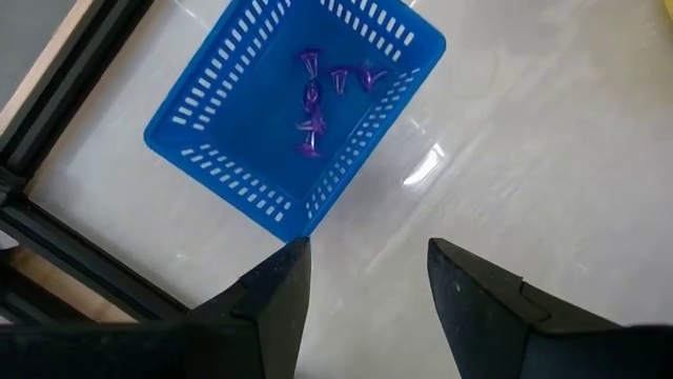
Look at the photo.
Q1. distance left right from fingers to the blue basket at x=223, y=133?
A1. 9.4 centimetres to the left.

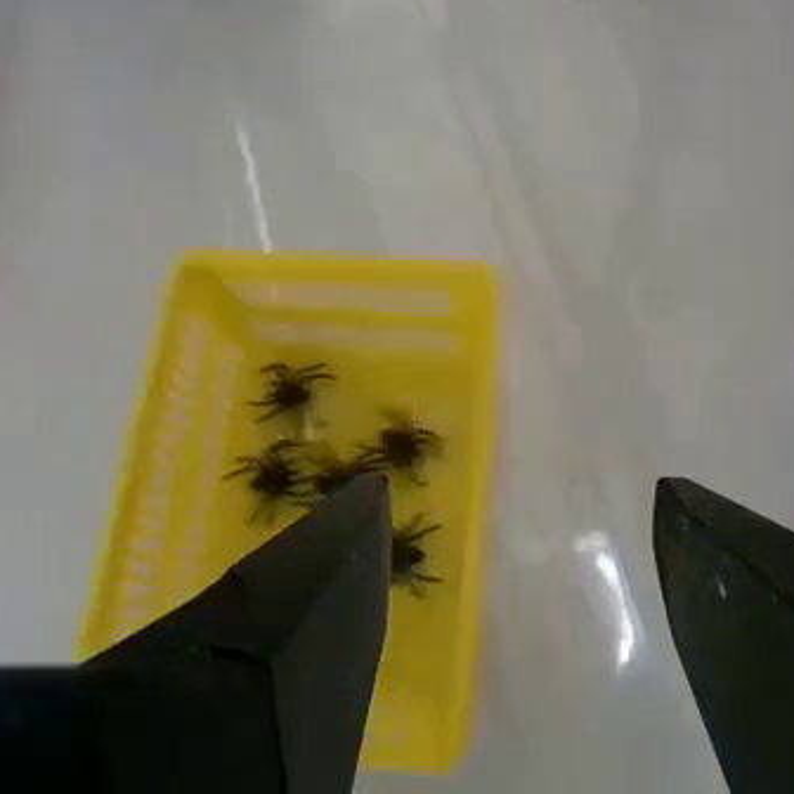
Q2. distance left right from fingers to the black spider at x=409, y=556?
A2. 2.7 centimetres to the left.

